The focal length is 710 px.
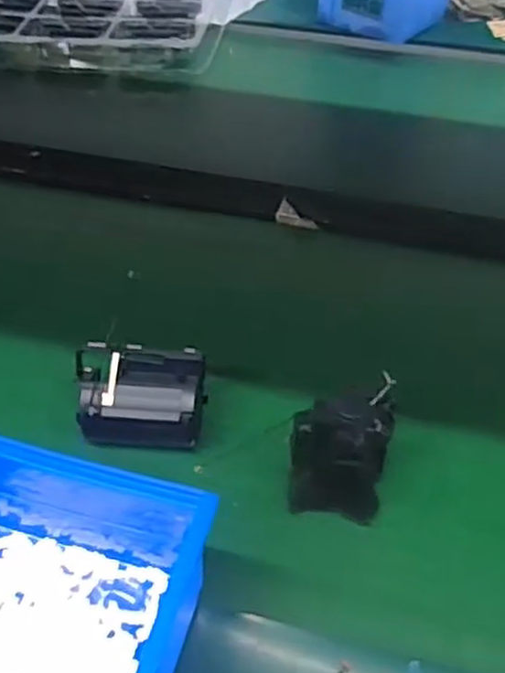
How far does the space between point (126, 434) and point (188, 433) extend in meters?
0.033

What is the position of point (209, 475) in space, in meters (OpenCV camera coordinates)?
(-0.024, 0.075, 0.394)

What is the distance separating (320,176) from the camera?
77.9 centimetres

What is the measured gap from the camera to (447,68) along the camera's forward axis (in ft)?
2.490

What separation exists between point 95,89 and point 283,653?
1.945 feet

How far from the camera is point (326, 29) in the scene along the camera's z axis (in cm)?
80.0

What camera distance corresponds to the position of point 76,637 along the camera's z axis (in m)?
0.319

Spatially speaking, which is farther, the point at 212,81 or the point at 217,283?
the point at 212,81

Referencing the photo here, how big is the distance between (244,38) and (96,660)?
2.156ft

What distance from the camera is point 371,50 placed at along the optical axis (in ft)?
2.551

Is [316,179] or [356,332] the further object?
[316,179]

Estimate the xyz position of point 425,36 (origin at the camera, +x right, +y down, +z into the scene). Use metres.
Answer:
(0.194, -0.336, 0.780)

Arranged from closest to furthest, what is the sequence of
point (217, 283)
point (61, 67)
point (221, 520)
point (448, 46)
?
point (221, 520)
point (217, 283)
point (61, 67)
point (448, 46)

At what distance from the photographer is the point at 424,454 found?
39.2 cm

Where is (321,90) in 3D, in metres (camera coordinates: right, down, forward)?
(0.073, -0.262, 0.745)

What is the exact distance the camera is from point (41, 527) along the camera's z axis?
1.158ft

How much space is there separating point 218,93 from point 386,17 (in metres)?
0.195

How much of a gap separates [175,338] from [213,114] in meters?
0.310

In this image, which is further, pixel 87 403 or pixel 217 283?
pixel 217 283

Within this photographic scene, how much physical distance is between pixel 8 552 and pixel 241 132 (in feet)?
1.755

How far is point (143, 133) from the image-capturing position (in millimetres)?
751

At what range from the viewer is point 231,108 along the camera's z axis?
0.744 m

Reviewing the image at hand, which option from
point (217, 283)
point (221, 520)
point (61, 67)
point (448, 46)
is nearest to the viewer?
point (221, 520)
